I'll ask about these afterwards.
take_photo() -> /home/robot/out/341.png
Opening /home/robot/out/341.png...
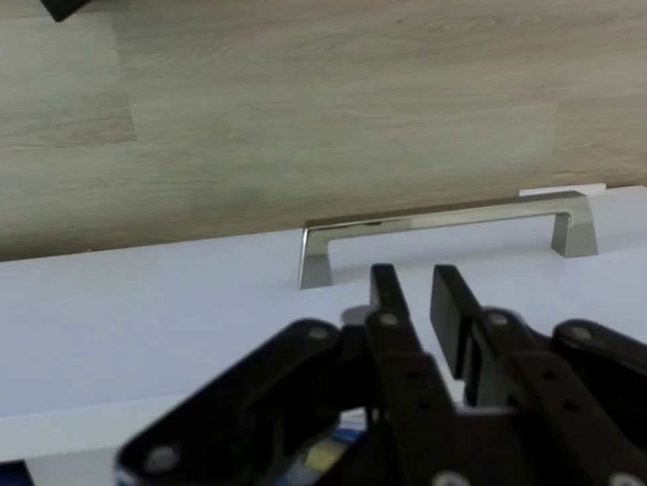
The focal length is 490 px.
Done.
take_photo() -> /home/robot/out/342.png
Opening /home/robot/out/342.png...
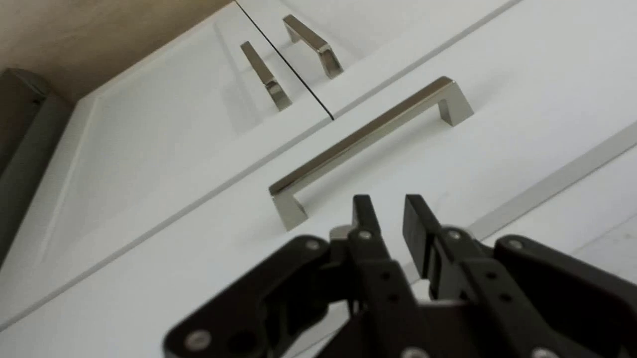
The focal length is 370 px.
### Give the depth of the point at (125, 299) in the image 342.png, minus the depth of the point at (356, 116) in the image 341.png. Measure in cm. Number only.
-71.5

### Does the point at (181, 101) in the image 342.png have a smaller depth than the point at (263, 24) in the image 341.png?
Yes

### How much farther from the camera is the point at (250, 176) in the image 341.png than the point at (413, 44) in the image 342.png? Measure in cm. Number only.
67.5

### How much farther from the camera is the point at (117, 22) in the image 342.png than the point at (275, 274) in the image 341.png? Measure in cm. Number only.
56.1

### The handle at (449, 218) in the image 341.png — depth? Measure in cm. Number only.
24.7

